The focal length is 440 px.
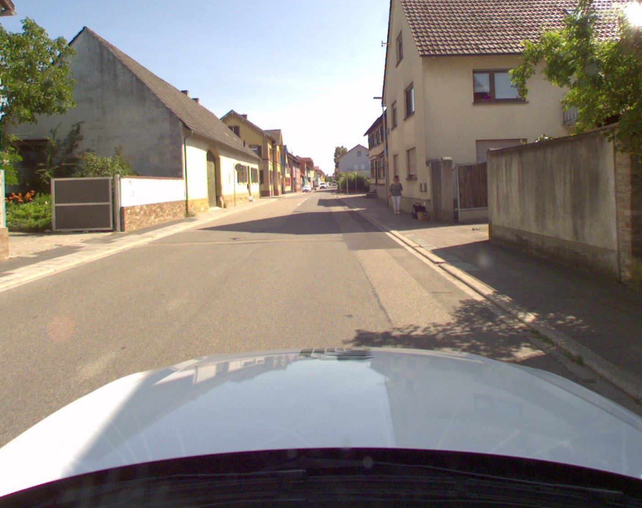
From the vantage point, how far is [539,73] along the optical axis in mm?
5198

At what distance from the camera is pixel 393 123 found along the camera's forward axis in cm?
2249

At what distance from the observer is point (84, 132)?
2177 centimetres

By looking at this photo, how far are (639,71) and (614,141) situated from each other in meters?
1.36

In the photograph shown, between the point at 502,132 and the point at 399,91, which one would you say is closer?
the point at 502,132

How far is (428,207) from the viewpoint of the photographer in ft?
51.3

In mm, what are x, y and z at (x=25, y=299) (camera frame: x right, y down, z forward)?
(-4401, 623, 6846)

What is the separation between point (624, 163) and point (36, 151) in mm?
25016

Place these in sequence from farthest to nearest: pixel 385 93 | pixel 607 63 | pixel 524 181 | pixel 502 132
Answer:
pixel 385 93, pixel 502 132, pixel 524 181, pixel 607 63

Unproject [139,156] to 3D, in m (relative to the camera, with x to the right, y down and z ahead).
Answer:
(-9.12, -4.89, 21.76)

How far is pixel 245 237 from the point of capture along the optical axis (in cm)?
1324

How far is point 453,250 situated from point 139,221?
1219 cm

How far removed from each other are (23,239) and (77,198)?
2.11 metres

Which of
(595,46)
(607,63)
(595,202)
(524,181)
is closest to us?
(595,46)

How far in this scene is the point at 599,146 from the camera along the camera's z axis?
5908 millimetres

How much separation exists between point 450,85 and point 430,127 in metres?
1.74

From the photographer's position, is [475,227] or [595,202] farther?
[475,227]

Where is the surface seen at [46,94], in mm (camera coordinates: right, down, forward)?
(-11634, -6652, 18044)

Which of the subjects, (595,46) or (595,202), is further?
(595,202)

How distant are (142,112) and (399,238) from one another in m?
16.1

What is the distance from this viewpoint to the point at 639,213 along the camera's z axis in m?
5.54

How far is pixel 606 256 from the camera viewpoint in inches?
239

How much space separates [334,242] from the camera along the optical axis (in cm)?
1136
